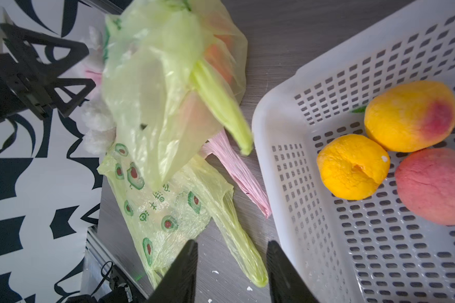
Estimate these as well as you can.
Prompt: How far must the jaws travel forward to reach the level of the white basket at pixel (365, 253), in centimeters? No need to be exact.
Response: 8 cm

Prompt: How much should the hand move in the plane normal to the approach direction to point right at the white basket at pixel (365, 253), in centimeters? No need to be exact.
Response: Right 16 cm, then down 12 cm

